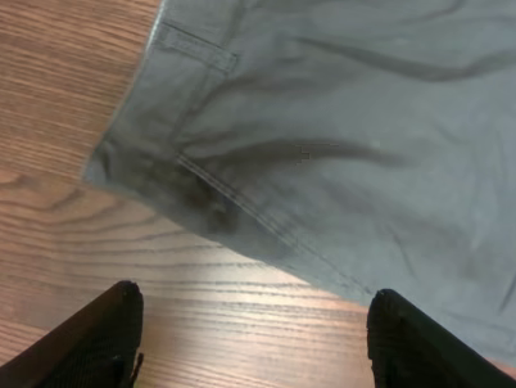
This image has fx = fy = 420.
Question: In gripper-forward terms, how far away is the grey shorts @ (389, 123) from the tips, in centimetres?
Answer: roughly 17 centimetres

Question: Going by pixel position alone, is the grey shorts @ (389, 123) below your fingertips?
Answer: no

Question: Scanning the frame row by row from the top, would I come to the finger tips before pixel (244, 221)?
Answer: no

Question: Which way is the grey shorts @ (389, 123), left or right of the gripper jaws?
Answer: right

